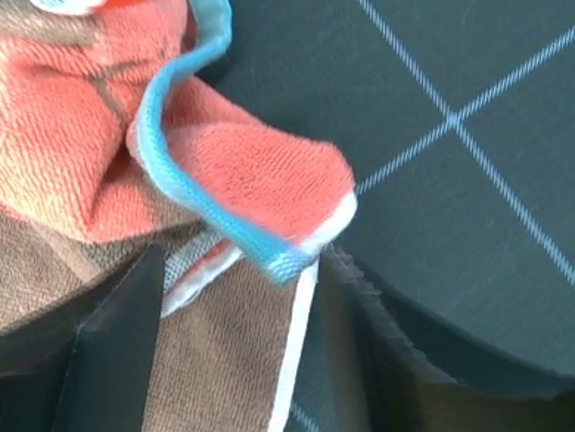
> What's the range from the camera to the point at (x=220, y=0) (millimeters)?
~184 millimeters
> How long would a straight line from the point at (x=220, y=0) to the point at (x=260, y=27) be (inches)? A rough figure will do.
~1 inch
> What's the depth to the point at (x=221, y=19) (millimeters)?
~185 millimeters
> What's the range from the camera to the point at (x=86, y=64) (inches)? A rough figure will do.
~6 inches
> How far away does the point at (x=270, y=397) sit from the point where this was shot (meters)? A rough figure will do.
~0.19 meters
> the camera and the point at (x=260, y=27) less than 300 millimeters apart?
yes
